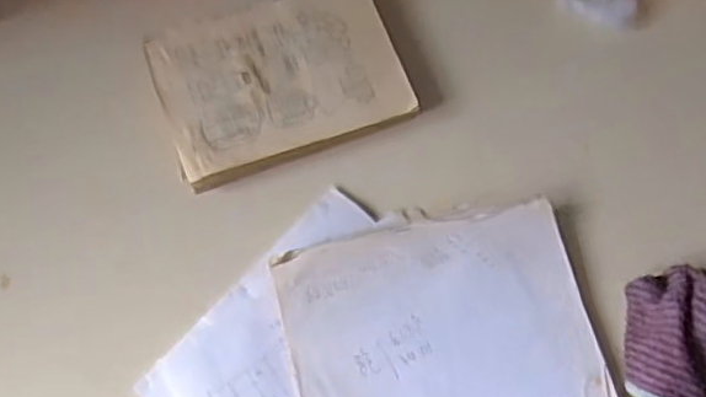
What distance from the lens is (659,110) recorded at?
1.887 ft

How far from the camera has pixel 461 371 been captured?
19.71 inches

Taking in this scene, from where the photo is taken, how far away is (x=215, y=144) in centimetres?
52.9

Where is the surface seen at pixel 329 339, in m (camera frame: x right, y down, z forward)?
(-0.017, 0.098, 0.498)

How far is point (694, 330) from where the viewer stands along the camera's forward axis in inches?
19.17

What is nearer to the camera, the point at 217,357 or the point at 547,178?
the point at 217,357

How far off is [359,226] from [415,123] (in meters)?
0.10

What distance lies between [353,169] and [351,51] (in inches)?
3.60

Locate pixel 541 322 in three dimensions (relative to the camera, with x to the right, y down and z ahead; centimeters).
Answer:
(13.2, 8.7, 51.3)

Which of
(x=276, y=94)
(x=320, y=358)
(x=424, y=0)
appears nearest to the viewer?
(x=320, y=358)

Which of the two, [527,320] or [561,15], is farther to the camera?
[561,15]

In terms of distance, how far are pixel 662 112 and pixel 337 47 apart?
255 mm

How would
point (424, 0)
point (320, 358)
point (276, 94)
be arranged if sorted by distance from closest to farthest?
1. point (320, 358)
2. point (276, 94)
3. point (424, 0)

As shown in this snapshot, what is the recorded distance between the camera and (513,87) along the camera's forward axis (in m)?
0.57

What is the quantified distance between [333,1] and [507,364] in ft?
1.00

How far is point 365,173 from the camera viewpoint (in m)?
0.56

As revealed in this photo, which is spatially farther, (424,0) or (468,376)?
(424,0)

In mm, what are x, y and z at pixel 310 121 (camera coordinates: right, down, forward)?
(-32, -58, 545)

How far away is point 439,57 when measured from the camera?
0.58 metres

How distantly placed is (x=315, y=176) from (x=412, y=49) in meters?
0.13

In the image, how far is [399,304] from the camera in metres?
0.51

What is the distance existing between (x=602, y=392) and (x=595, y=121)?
203 mm

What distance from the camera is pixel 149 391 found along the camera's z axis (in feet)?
1.60
